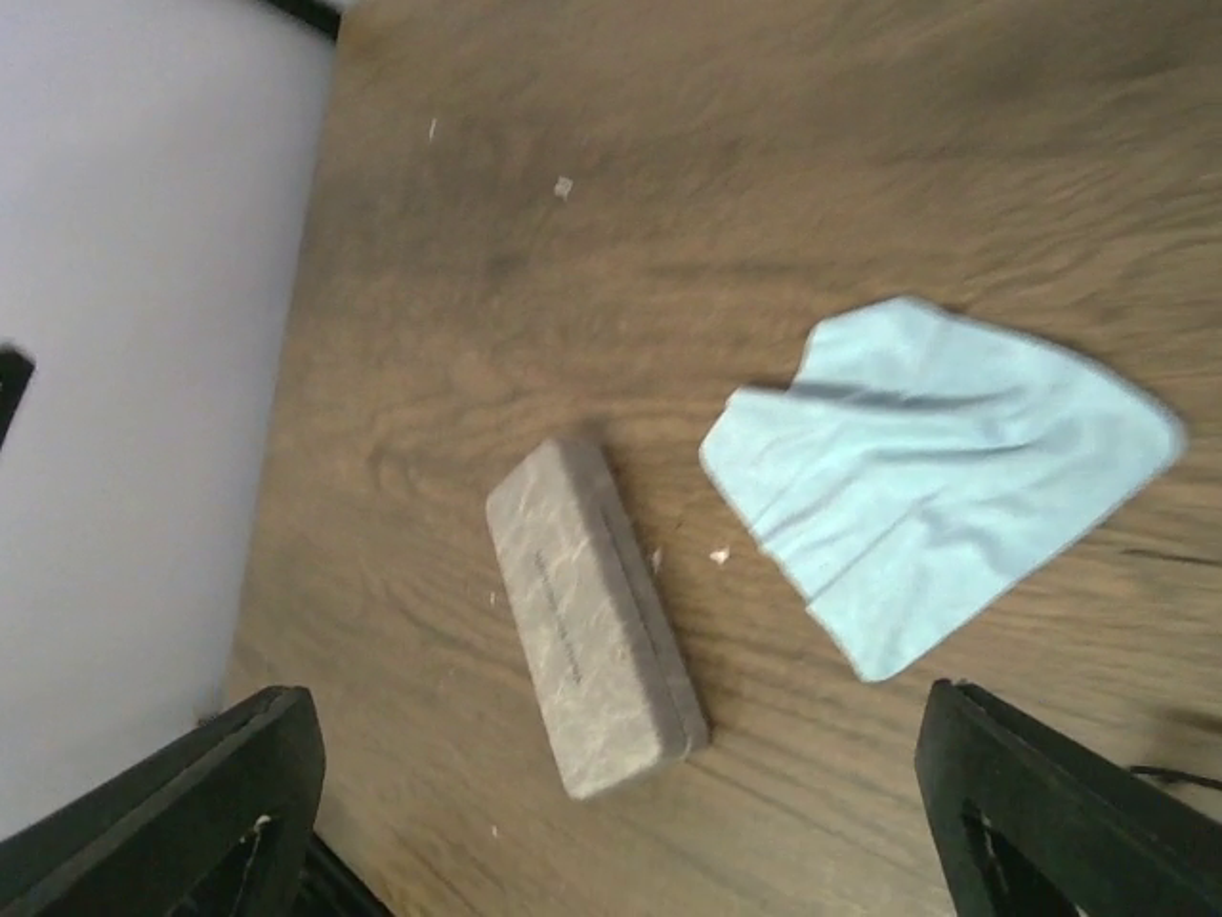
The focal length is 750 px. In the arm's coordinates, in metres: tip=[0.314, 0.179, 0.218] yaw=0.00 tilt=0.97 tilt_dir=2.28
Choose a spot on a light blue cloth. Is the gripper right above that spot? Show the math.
Light blue cloth: at (940, 449)
Where the gripper would land: (1056, 674)
Gap right in the image: about -0.029 m
Gap up in the image: about 0.079 m
Image right, in the arm's axes = (cos(yaw), sin(yaw)) = (cos(0.00), sin(0.00)) = (1.000, 0.000)
Image up, in the arm's axes = (-sin(yaw), cos(yaw)) = (0.000, 1.000)
Move = gap right * image right + gap up * image up = -0.029 * (1.000, 0.000) + 0.079 * (0.000, 1.000) = (-0.029, 0.079) m
Goal = tip + move = (0.314, 0.179) + (-0.029, 0.079) = (0.285, 0.258) m
Length of the move = sqrt((-0.029)^2 + 0.079^2) = 0.084 m
Lined up (within 0.02 m)? 0.084 >= 0.02, so no
